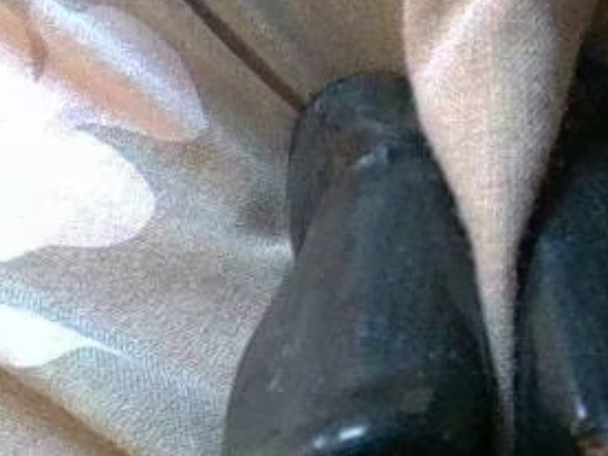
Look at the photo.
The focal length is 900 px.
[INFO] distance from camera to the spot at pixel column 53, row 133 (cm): 9.8
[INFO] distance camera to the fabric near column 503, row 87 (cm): 6.2
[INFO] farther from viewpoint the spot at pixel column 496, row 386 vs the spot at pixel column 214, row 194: spot at pixel column 214, row 194
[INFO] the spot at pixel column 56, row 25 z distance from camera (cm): 9.5
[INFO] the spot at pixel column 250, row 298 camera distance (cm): 9.4
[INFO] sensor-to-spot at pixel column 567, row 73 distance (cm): 6.3
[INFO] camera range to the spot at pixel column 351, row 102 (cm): 7.5
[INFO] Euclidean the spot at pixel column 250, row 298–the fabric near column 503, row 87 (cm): 4.2
